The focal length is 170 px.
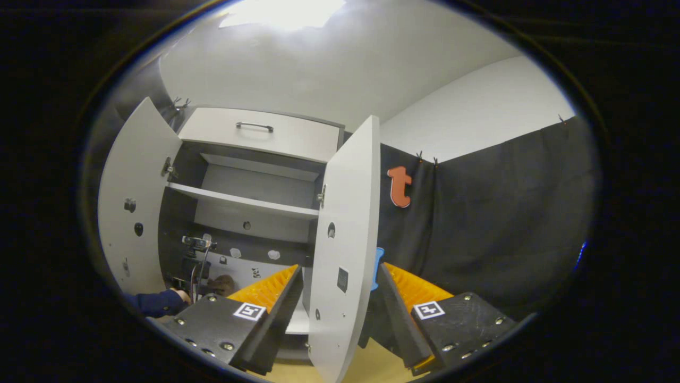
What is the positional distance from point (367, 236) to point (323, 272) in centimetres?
19.4

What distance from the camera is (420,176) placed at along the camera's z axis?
99.6 centimetres

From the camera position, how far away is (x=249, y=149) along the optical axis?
39.8cm

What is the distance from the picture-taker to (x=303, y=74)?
4.361 ft

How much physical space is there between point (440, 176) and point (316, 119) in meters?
0.96

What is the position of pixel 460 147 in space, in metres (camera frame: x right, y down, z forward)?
(0.926, -0.424, 1.044)

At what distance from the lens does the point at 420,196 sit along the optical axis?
96.3 centimetres

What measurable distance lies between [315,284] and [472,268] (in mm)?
848

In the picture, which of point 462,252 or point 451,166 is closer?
point 462,252

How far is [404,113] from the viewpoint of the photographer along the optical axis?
1.82 meters

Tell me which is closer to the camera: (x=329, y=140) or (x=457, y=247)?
(x=329, y=140)

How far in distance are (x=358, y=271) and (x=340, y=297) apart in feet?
0.27

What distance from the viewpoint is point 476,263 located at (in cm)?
63.8

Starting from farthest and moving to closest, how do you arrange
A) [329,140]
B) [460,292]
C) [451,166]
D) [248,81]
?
1. [248,81]
2. [451,166]
3. [460,292]
4. [329,140]

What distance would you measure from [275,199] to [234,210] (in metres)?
0.18

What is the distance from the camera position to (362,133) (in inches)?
10.54

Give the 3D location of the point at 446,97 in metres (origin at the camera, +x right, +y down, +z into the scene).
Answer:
(1.090, -1.150, 1.238)

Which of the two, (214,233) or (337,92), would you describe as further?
(337,92)

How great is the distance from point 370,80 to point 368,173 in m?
1.82

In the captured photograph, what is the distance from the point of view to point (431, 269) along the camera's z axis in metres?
0.86

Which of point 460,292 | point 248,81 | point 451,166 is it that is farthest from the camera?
point 248,81

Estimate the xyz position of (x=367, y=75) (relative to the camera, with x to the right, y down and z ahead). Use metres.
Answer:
(0.278, -1.401, 1.347)

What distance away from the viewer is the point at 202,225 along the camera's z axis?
513 millimetres
